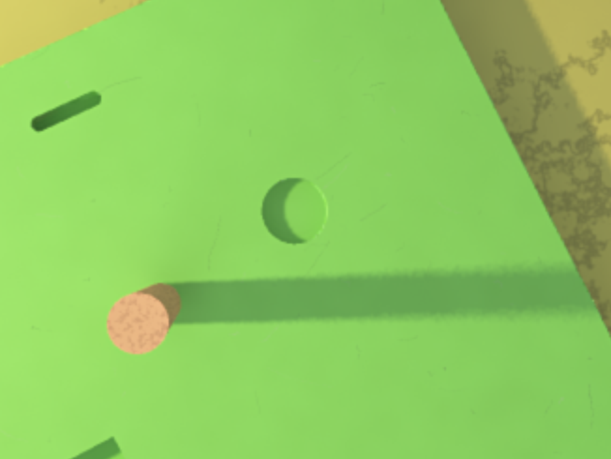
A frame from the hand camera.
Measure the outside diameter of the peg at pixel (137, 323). About 11 millimetres.
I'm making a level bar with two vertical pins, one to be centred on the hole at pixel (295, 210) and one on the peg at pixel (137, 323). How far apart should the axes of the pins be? About 44 millimetres.
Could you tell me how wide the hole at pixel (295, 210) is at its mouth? About 18 millimetres.
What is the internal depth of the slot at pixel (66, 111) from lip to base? About 5 millimetres.
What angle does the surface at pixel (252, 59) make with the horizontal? About 0°.
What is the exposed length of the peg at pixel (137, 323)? About 66 millimetres.
